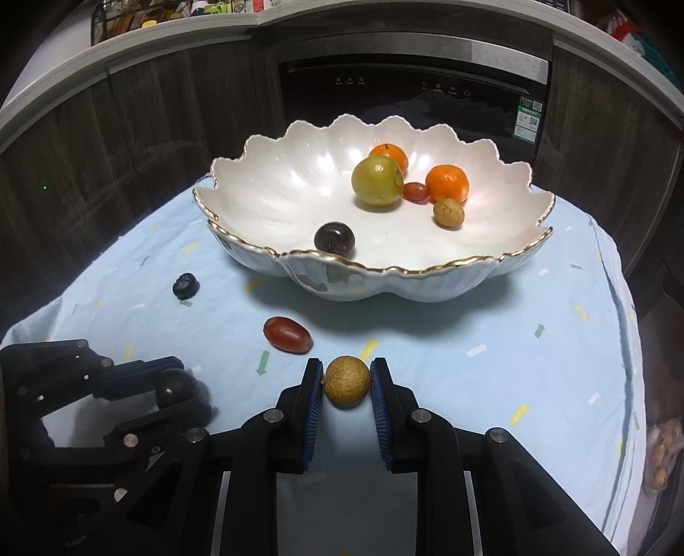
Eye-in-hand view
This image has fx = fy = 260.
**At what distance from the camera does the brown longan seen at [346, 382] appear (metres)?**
Around 0.113 m.

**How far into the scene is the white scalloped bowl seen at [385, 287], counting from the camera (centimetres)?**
I'd estimate 11.7 cm.

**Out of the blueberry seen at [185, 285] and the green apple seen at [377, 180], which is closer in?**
That's the blueberry.

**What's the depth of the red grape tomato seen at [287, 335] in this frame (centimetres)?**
About 14.2 cm.

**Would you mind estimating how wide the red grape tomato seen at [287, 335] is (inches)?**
Somewhere near 0.8 in.

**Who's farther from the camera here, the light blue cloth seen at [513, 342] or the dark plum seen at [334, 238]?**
It's the dark plum.

